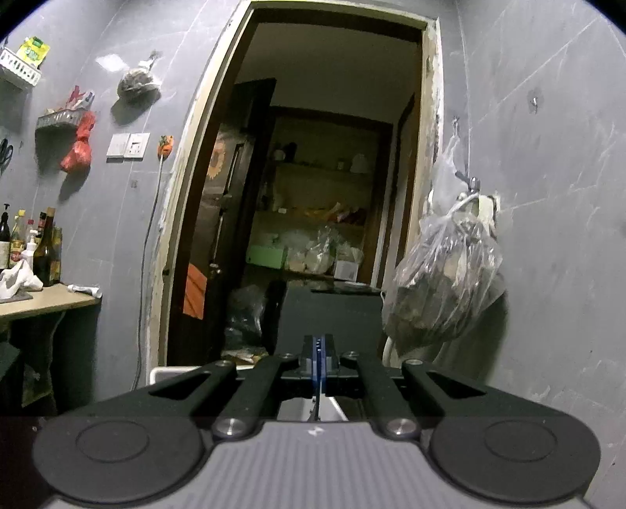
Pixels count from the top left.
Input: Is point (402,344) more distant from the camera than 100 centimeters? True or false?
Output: False.
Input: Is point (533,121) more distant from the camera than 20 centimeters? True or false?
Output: True.
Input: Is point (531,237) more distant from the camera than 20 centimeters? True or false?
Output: True.
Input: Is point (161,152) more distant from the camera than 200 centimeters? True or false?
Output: False.
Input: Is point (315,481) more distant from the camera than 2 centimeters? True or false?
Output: True.
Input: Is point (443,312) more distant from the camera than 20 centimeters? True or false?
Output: True.
